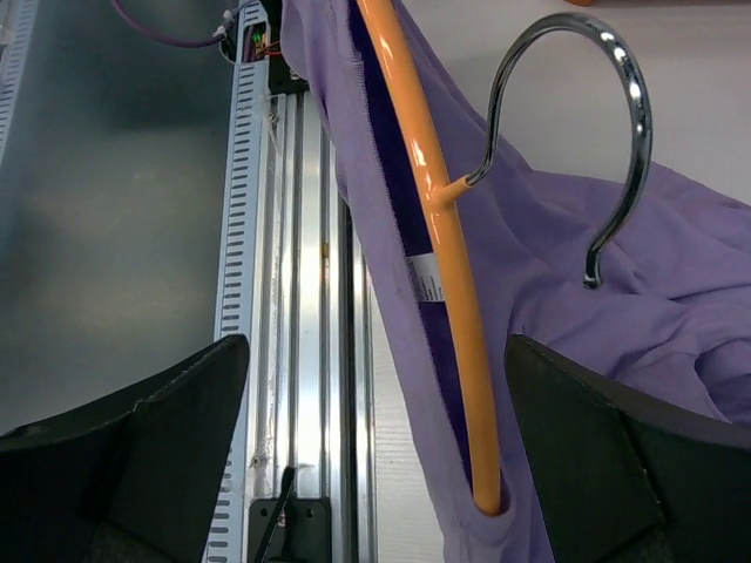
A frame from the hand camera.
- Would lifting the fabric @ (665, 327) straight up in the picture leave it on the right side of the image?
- Yes.
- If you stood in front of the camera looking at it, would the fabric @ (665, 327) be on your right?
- No.
